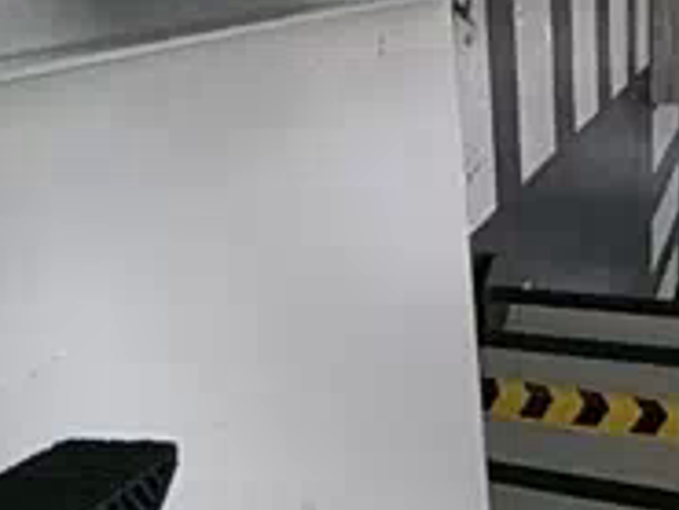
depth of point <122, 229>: 0.39m
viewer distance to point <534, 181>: 3.52m
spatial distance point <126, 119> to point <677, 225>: 8.95m
